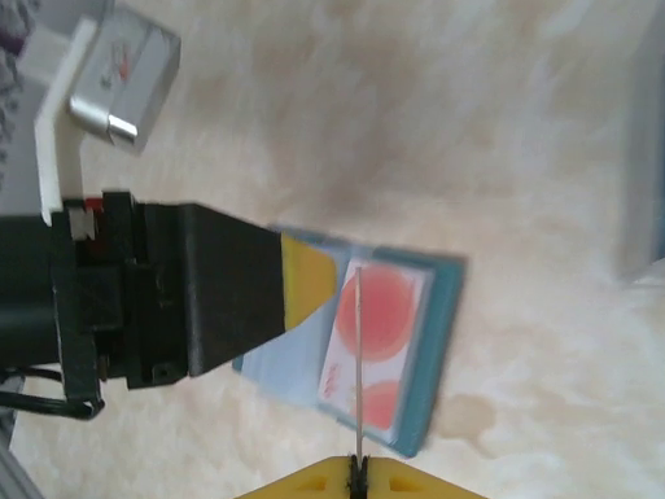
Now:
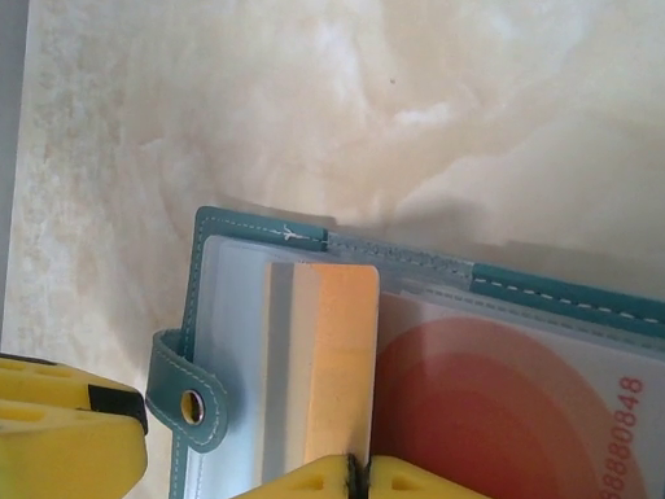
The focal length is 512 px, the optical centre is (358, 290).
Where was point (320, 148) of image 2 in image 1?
[254, 203]
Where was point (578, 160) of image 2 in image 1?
[319, 201]
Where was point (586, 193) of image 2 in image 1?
[321, 209]
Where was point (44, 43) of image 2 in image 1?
[96, 156]
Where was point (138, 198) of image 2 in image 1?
hidden
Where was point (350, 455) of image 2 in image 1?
on the gripper
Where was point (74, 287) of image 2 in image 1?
hidden
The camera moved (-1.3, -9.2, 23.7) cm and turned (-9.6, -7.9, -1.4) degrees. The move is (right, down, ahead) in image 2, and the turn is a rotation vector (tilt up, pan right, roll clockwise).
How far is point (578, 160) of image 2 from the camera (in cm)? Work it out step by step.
Match in image 1: (319, 201)
Lens distortion: small
Corrected for the turn = (319, 201) rotated by (9.6, 7.9, 1.4) degrees = (393, 109)
Parallax in x = 393 − 578 = -185 px
Pixels from centre = 393 − 358 = 35 px
Depth = (focal length × move right − pixels from centre × move ahead) ÷ parallax = (512 × (-1.3) − 35 × 23.7) ÷ (-185) = (-665.6 − 829.5) ÷ (-185) = -1495.1 ÷ (-185) = 8.1 cm
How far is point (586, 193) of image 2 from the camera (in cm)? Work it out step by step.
Match in image 1: (321, 209)
Lens distortion: small
Corrected for the turn = (321, 209) rotated by (9.6, 7.9, 1.4) degrees = (395, 118)
Parallax in x = 395 − 586 = -191 px
Pixels from centre = 395 − 358 = 37 px
Depth = (focal length × move right − pixels from centre × move ahead) ÷ parallax = (512 × (-1.3) − 37 × 23.7) ÷ (-191) = (-665.6 − 876.9) ÷ (-191) = -1542.5 ÷ (-191) = 8.1 cm
